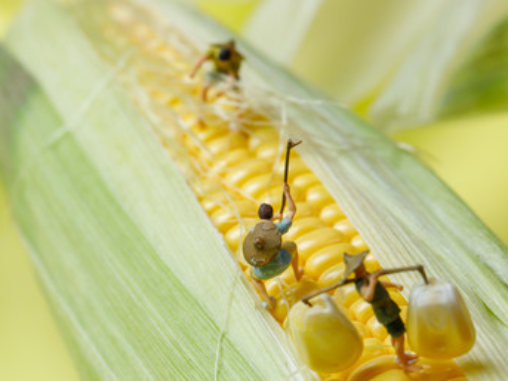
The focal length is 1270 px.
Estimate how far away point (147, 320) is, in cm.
20.7
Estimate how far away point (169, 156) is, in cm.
22.5
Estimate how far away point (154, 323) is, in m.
0.205
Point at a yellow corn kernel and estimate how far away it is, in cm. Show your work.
Position in the image: (439, 320)
Endpoints: (427, 283), (450, 358)
Size in the image = √((450 - 427)² + (358 - 283)²) = 78 px
Real size ≈ 1.0 cm
Depth = focal length × real size / size in the image = 1270 × 1.0 / 78 = 16.3 cm
